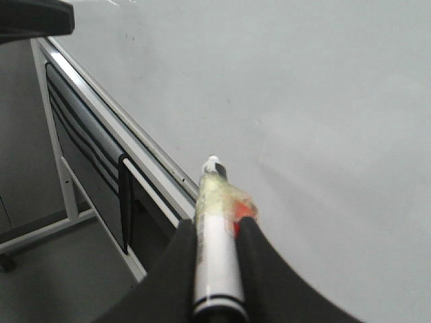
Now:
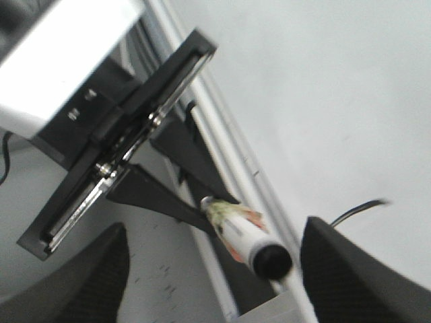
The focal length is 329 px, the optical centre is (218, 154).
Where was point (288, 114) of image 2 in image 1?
[192, 107]
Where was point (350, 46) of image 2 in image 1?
[213, 33]
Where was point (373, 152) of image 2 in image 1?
[247, 100]
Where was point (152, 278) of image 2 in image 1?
out of view
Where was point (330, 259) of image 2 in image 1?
on the gripper
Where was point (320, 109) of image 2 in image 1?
[210, 89]
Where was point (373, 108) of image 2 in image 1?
[237, 67]
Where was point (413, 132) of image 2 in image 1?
[261, 69]
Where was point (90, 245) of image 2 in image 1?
on the gripper
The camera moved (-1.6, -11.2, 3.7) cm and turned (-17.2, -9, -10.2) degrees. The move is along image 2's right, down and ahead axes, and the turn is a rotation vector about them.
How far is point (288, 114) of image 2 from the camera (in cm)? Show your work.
Match in image 1: (192, 107)
Lens distortion: small
Corrected for the turn = (192, 107) rotated by (17.2, 9, 10.2) degrees = (263, -1)
Disparity in y = -1 - 114 = -115 px
Pixels from centre = -1 - 154 = -155 px
Depth = (focal length · move down - pixels from centre · move ahead) / disparity = (329 · (-11.2) - (-155) · 3.7) / (-115) = (-3684.8 - (-573.5)) / (-115) = -3111.3 / (-115) = 27.1 cm
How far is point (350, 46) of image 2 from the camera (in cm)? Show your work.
Match in image 1: (213, 33)
Lens distortion: small
Corrected for the turn = (213, 33) rotated by (17.2, 9, 10.2) degrees = (305, -94)
Disparity in y = -94 - 46 = -140 px
Pixels from centre = -94 - 154 = -248 px
Depth = (focal length · move down - pixels from centre · move ahead) / disparity = (329 · (-11.2) - (-248) · 3.7) / (-140) = (-3684.8 - (-917.6)) / (-140) = -2767.2 / (-140) = 19.8 cm
